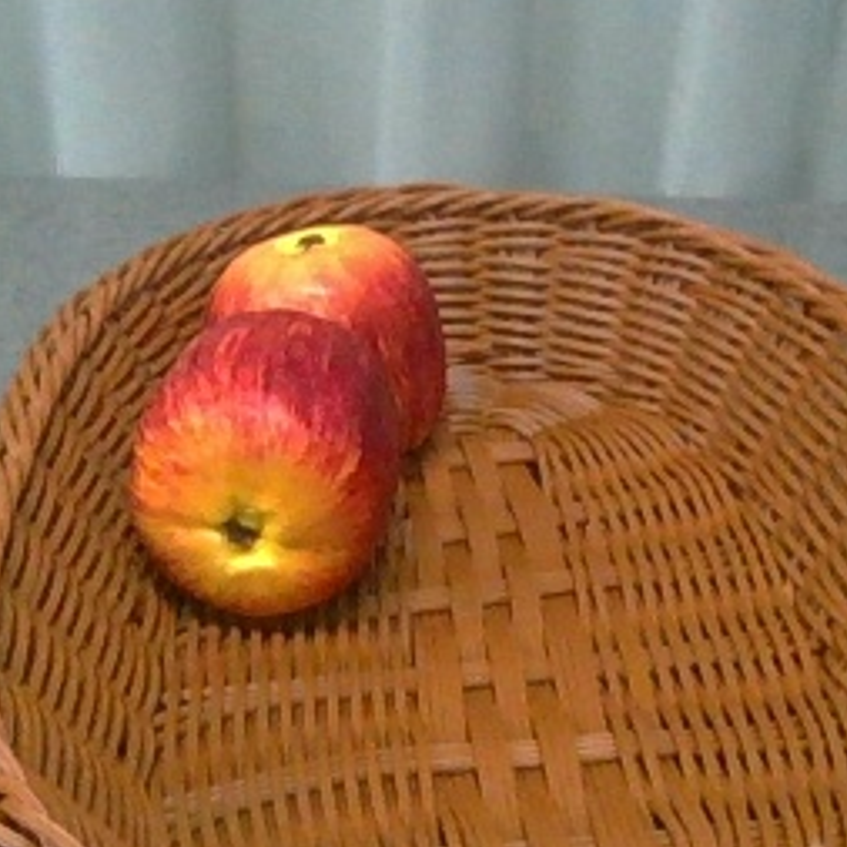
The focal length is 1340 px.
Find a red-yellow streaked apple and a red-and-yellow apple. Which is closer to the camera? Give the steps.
Red-yellow streaked apple: at (353, 276), depth ≈ 37.1 cm
Red-and-yellow apple: at (269, 426), depth ≈ 30.7 cm
Compare the depths: 30.7 < 37.1
Answer: red-and-yellow apple
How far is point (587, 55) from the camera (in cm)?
66.7
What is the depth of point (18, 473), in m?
0.300
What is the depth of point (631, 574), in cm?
35.9
